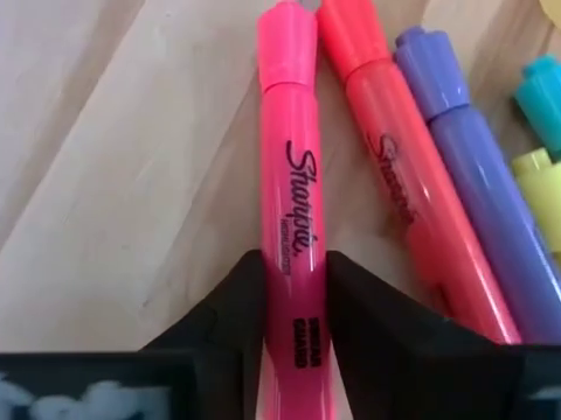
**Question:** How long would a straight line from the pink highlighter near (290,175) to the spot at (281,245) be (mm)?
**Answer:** approx 18 mm

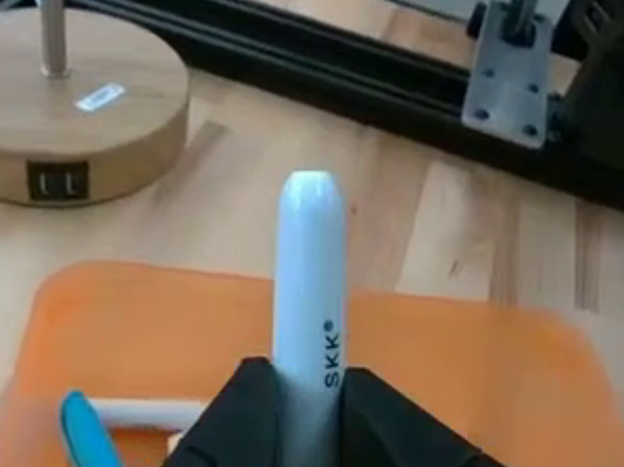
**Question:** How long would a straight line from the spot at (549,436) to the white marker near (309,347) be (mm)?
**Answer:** approx 222 mm

